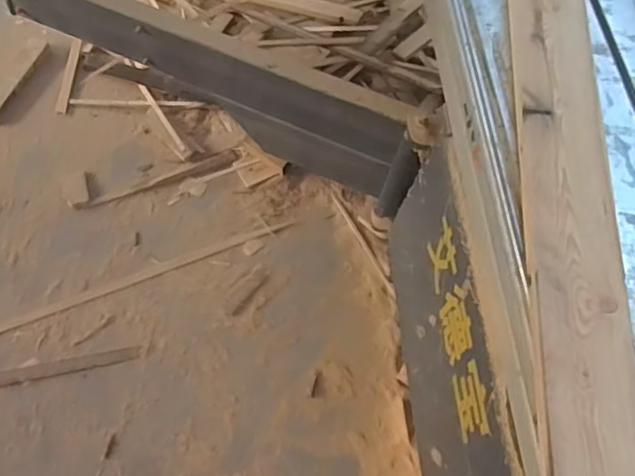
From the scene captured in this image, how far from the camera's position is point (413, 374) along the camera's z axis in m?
1.440

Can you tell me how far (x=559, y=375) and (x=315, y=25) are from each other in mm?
1534

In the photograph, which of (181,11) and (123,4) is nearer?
(123,4)

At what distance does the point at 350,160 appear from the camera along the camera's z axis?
65.55 inches

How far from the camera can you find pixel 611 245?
2.742 ft

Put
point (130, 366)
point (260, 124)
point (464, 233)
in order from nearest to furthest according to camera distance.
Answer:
1. point (464, 233)
2. point (130, 366)
3. point (260, 124)

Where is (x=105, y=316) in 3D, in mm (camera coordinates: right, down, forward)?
(-577, 215, 1549)

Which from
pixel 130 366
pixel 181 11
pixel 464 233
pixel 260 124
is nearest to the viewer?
pixel 464 233

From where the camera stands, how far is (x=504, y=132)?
3.136 feet

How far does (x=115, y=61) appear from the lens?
183.5 centimetres

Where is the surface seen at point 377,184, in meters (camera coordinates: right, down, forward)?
(0.172, -0.154, 1.678)

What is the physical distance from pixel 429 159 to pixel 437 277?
0.883 feet

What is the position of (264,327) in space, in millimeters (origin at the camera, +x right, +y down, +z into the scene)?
(-147, 249, 1600)

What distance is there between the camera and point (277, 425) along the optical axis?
1496 mm

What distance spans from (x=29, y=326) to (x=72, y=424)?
0.285 metres

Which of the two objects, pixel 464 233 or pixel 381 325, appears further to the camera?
pixel 381 325

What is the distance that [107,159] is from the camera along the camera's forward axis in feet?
5.743

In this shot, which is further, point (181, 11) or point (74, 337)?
point (181, 11)

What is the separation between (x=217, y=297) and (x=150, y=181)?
442 millimetres

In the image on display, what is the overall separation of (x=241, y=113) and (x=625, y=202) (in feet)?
3.391

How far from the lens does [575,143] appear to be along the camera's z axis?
910 mm

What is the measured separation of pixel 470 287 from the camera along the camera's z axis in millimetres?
1130

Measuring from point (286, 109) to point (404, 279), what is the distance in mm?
553
